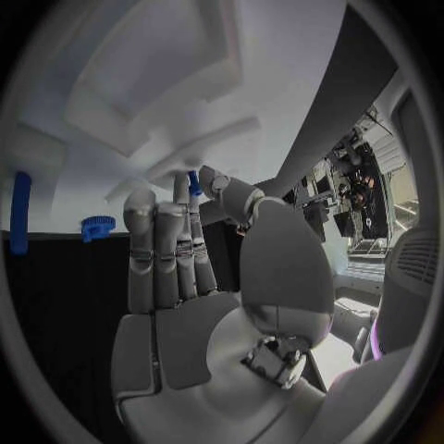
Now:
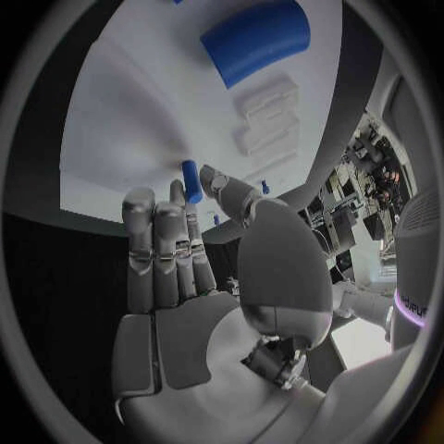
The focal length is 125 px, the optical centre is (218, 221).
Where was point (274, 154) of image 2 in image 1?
[197, 117]
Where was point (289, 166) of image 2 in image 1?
[243, 147]
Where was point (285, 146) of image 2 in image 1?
[223, 95]
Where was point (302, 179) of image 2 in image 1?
[271, 172]
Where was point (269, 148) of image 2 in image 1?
[175, 98]
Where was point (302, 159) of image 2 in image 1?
[270, 137]
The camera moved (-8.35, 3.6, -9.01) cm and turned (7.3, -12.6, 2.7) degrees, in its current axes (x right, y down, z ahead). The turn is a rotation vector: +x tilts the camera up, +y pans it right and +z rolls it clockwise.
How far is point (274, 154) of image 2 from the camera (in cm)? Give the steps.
Match in image 1: (197, 117)
Lens distortion: too large to triangulate
Depth by eye ≈ 16.7 cm
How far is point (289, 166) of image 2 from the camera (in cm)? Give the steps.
Match in image 1: (243, 147)
Lens distortion: too large to triangulate
Depth by eye ≈ 20.1 cm
